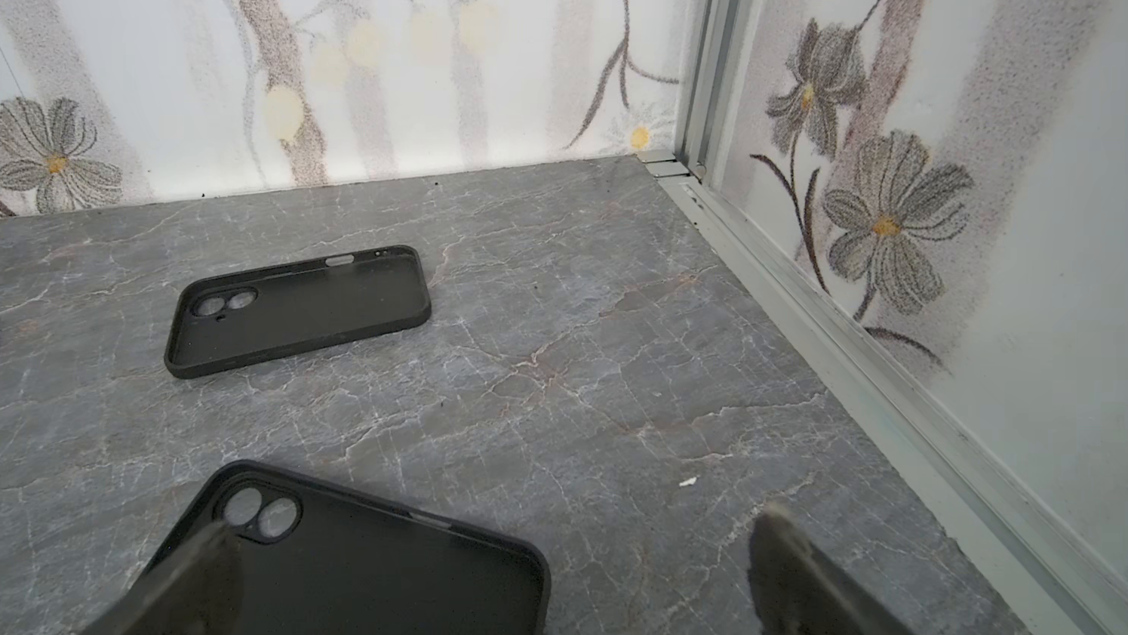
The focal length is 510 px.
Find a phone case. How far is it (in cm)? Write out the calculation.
Position in the image: (264, 313)
Endpoints: (169, 335), (424, 277)
Size in pixels = sqrt((424 - 169)**2 + (335 - 277)**2) = 262 px
Physical size ~ 15.5 cm
Distance from the camera = focal length * physical size / size in pixels = 510 * 15.5 / 262 = 30.2 cm
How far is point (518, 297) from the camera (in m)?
0.328
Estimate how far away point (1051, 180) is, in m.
0.240
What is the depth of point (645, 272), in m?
0.344
